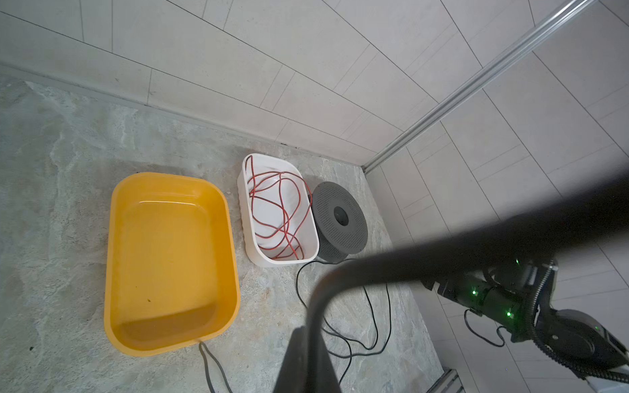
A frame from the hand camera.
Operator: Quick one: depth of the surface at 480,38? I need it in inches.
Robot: 24.8 inches
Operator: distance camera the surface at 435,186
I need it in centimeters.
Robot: 81.6 centimeters
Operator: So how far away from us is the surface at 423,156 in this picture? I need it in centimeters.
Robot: 85.5 centimeters
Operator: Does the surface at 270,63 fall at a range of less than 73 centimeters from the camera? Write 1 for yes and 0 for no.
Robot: 1
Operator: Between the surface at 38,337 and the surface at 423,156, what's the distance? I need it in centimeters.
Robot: 99.2 centimeters
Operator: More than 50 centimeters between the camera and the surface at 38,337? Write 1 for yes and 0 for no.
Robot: 0
